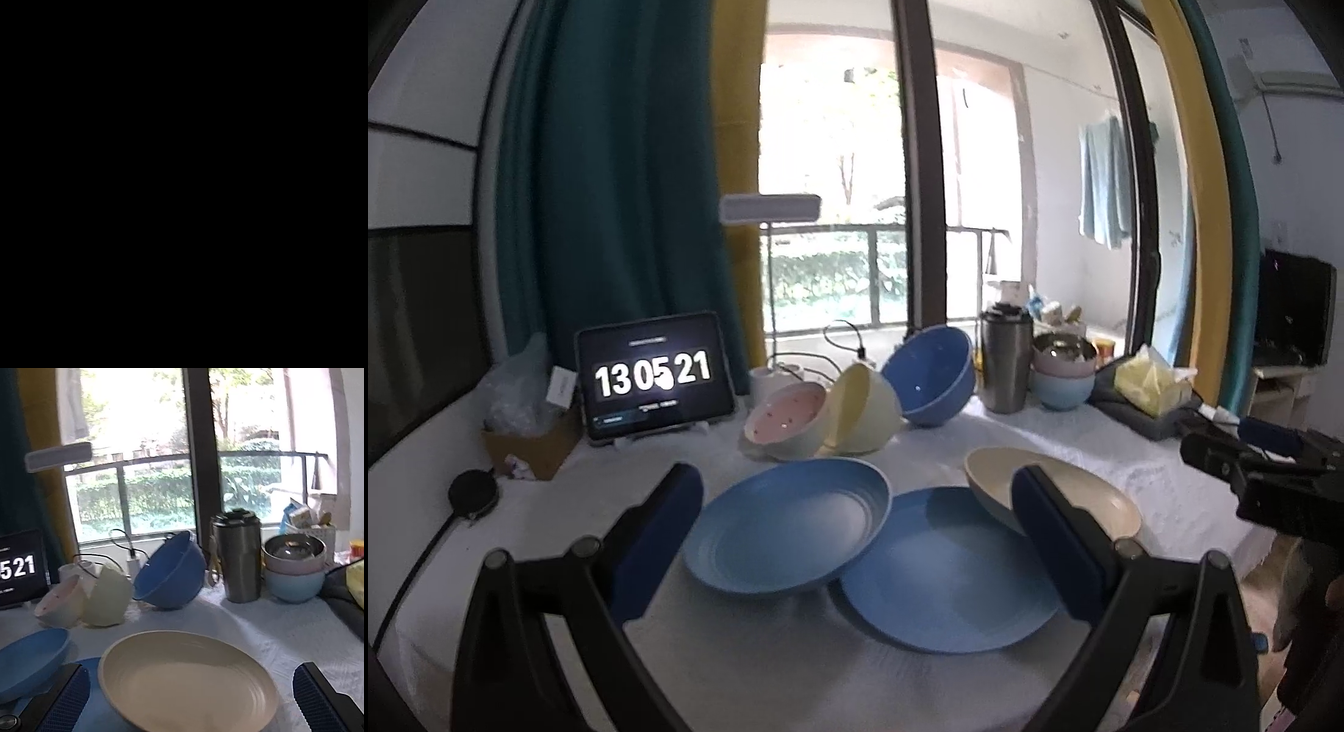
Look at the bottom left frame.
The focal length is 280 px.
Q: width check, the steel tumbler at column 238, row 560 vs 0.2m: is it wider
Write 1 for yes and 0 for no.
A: 0
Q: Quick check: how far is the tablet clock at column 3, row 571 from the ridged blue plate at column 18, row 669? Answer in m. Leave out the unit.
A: 0.327
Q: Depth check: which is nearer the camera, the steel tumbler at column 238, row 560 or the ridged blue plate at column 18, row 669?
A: ridged blue plate
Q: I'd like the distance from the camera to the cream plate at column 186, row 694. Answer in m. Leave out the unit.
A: 0.292
